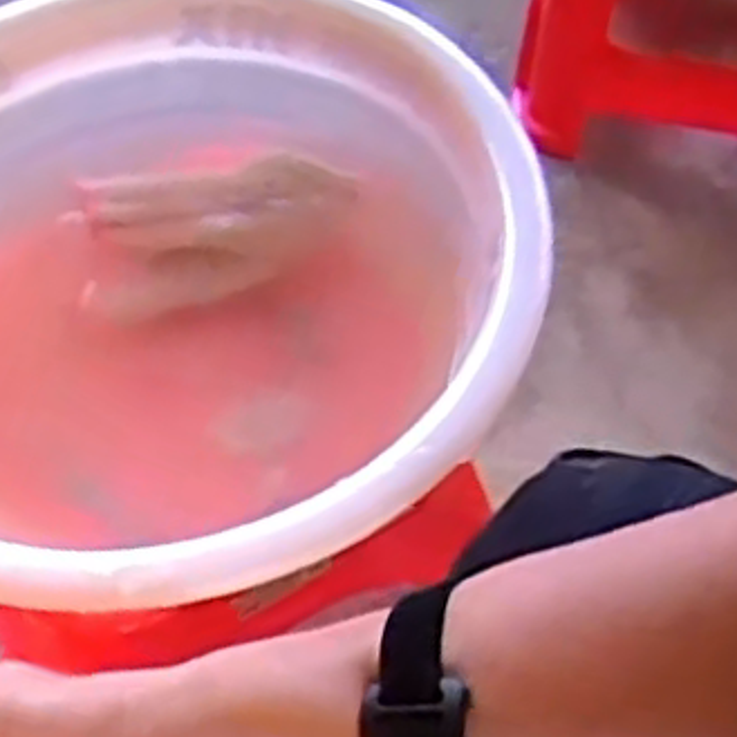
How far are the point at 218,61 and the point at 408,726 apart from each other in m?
0.482

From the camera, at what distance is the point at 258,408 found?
0.747 m

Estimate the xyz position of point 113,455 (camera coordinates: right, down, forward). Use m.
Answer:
(-0.139, 0.047, 0.733)

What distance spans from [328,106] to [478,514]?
25.8cm

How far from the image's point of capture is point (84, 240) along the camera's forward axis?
2.489ft

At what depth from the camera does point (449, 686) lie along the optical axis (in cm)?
41.1

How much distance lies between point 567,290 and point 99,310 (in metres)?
0.569

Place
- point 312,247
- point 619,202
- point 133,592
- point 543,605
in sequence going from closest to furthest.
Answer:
point 543,605, point 133,592, point 312,247, point 619,202

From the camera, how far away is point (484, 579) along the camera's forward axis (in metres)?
0.441

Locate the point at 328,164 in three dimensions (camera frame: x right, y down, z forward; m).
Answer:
(-0.024, -0.119, 0.787)

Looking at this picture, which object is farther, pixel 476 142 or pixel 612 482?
pixel 476 142

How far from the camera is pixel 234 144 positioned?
2.650 ft

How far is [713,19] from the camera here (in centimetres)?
138.7

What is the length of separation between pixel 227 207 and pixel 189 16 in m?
0.110

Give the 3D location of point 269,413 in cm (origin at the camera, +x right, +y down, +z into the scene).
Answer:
(-5.4, 2.5, 74.6)

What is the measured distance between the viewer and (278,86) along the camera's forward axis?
79.5 cm

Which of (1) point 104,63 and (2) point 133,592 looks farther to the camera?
(1) point 104,63

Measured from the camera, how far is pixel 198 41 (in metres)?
0.779

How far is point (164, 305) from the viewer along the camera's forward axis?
768 mm

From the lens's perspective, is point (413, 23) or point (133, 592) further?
point (413, 23)

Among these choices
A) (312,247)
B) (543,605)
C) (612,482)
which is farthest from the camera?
(312,247)

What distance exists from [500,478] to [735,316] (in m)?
0.265

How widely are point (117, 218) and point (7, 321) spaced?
9.1 centimetres
